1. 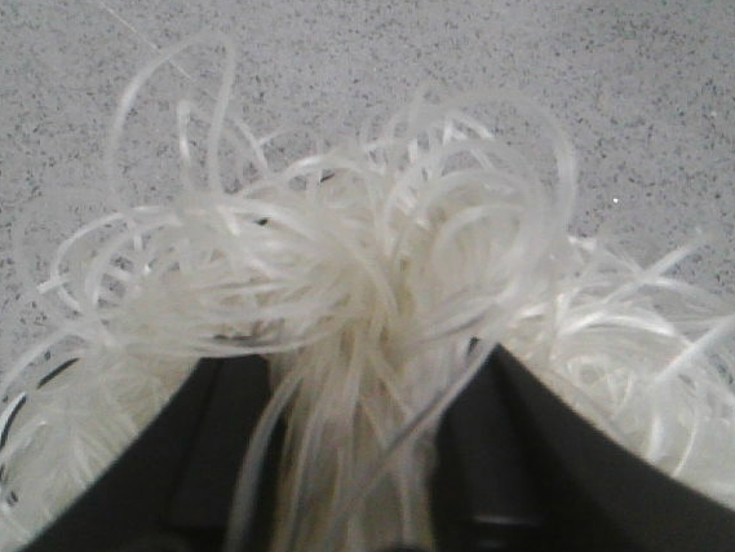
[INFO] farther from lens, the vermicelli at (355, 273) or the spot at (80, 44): The spot at (80, 44).
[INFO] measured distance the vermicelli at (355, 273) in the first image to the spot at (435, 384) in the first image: 1.0in.
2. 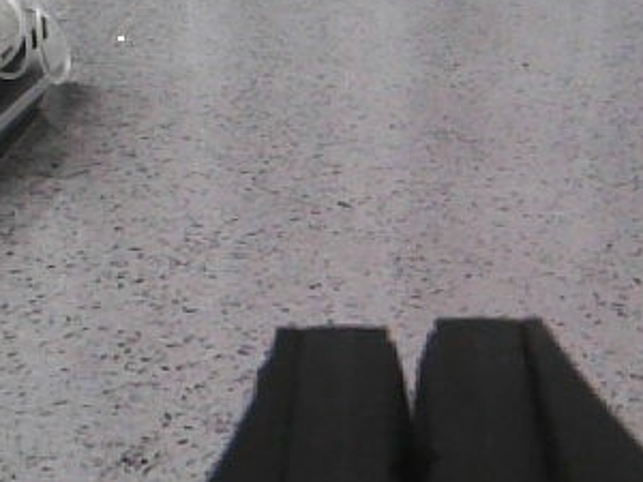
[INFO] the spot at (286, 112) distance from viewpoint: 16.9in.
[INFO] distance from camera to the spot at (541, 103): 17.5in.
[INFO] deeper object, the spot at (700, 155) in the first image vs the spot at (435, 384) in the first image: The spot at (700, 155) in the first image.
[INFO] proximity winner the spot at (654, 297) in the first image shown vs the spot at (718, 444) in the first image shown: The spot at (718, 444) in the first image shown.
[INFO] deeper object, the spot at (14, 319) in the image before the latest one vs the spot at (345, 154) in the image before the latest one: The spot at (345, 154) in the image before the latest one.
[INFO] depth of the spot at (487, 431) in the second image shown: 3.6in.
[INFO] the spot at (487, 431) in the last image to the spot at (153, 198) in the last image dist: 11.1in.
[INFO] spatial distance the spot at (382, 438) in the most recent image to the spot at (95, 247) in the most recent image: 10.1in.
